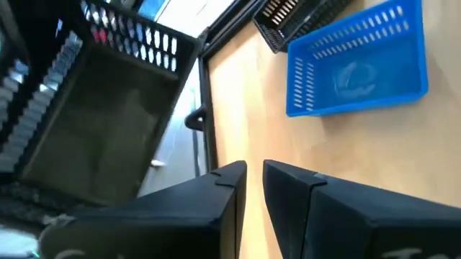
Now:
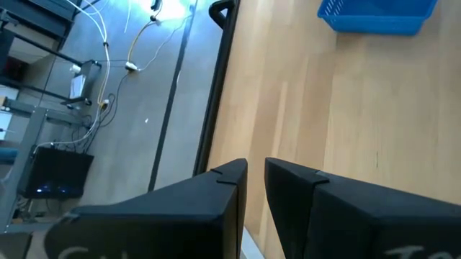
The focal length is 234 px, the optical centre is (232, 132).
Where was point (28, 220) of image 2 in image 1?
out of view
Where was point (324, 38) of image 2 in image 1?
[309, 127]
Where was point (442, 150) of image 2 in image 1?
out of view
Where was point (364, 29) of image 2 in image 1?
[350, 111]
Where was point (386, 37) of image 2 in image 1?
[382, 111]
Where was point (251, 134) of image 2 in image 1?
out of view
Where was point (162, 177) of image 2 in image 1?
out of view
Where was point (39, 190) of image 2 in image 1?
out of view
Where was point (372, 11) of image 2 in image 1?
[351, 85]
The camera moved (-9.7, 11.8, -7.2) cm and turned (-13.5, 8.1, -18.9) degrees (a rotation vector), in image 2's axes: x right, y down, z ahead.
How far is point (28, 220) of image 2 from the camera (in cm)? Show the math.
Match in image 1: out of view, so can't triangulate
Estimated depth: about 293.0 cm
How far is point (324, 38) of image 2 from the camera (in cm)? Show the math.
Match in image 1: (309, 127)
Lens distortion: small
Corrected for the turn = (309, 127) rotated by (13.5, -8.1, 18.9) degrees = (282, 93)
Disparity in y = 93 - 38 = 55 px
Pixels from centre = 93 - 132 = -39 px
Depth = (focal length * move down - pixels from centre * move ahead) / disparity = (234 * 11.8 - (-39) * (-7.2)) / 55 = (2761.2 - 280.8) / 55 = 2480.4 / 55 = 45.1 cm
